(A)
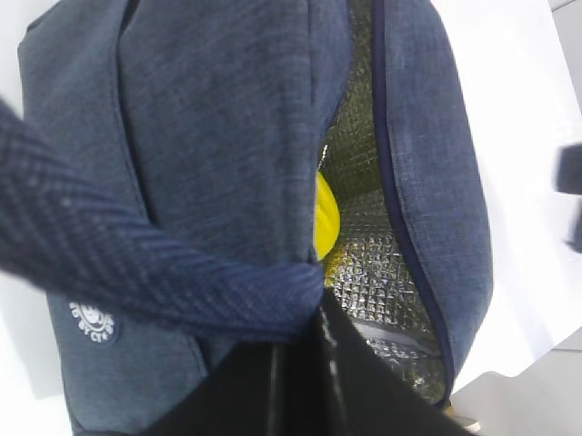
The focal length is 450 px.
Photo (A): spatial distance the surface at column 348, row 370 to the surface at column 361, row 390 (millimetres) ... 7
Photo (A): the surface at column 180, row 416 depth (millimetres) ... 69
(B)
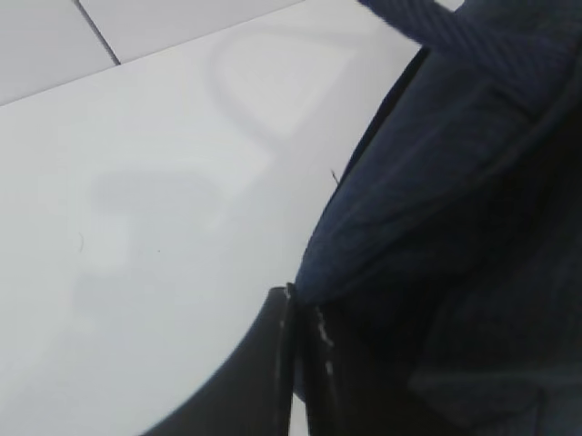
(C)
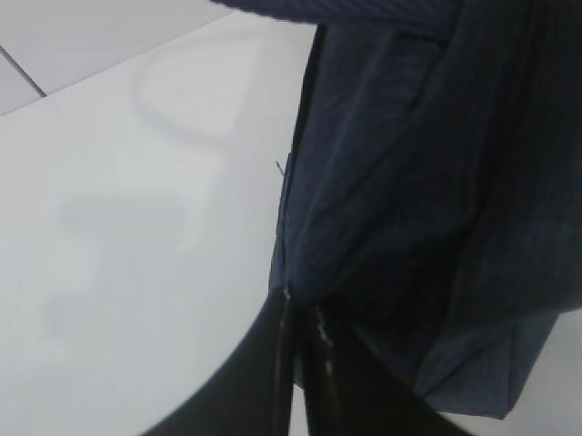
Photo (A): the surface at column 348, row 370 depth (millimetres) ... 84
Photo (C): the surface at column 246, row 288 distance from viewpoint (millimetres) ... 335
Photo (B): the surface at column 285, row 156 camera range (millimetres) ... 389
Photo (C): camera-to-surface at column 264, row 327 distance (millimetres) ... 102
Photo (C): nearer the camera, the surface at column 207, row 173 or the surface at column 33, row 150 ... surface at column 207, row 173
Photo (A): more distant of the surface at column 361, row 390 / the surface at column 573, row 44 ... surface at column 573, row 44
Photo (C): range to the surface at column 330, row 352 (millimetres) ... 93
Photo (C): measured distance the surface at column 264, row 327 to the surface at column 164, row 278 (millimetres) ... 274
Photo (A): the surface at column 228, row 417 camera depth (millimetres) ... 69
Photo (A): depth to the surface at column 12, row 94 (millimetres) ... 234
